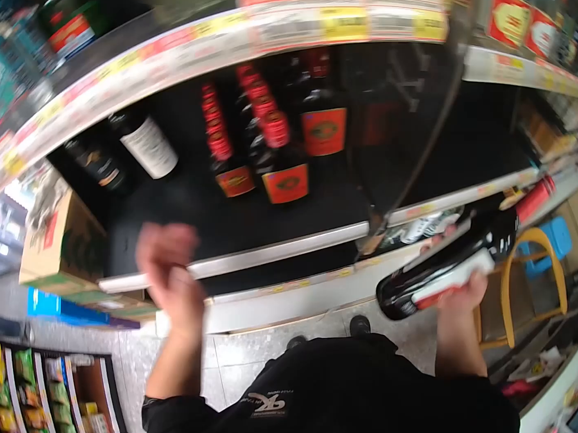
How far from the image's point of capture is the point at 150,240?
251mm

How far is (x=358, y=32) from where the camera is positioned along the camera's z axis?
115 millimetres

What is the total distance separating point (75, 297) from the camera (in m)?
0.42

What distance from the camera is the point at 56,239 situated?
1.086 ft

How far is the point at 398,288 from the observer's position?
1.019ft

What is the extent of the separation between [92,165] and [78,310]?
0.45m

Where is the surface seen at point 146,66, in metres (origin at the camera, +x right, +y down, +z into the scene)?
(-0.076, -0.084, 0.103)

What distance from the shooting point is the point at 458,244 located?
0.25m

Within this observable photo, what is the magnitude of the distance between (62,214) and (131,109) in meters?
0.26

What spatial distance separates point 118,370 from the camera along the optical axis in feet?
3.90

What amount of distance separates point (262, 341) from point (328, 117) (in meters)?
1.33

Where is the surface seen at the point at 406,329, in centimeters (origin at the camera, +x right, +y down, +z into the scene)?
(73.2, 67.6, 129.2)

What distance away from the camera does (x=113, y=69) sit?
0.10 m

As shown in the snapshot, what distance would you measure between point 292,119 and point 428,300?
33.1 centimetres

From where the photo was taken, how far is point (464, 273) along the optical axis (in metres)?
0.24

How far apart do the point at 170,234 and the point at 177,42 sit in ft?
0.72

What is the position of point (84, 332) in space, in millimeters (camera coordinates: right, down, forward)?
(-1588, 939, 1323)
